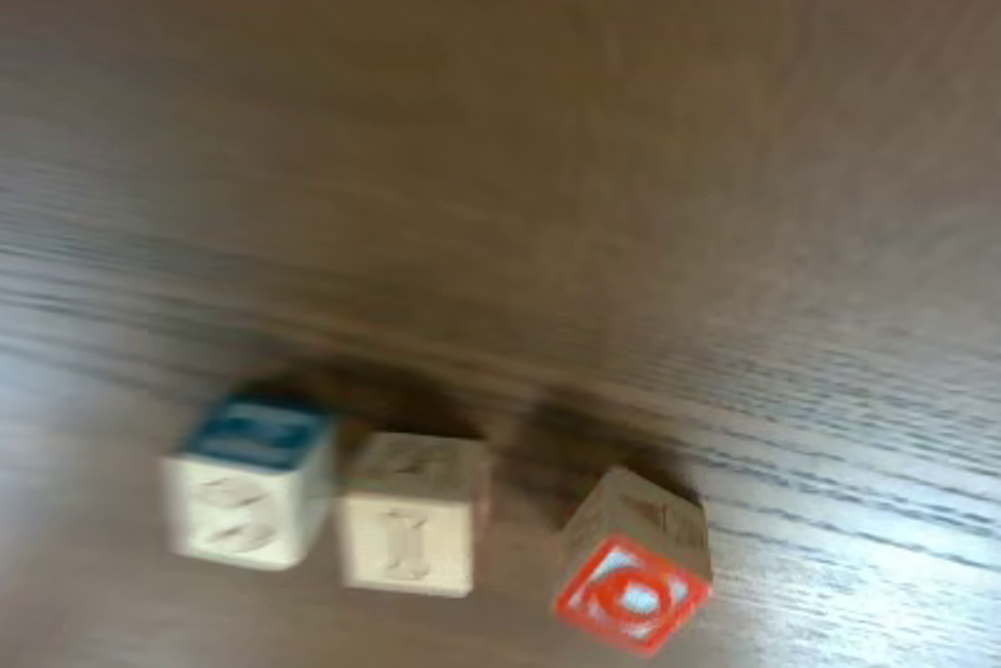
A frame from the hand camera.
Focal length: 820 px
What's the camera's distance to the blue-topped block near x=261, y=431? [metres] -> Around 0.191 m.
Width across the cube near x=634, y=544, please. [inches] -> Looks like 1.6 in.
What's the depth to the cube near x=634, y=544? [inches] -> 7.2 in or so.
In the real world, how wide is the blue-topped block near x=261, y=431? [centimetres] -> Just about 2.7 cm.
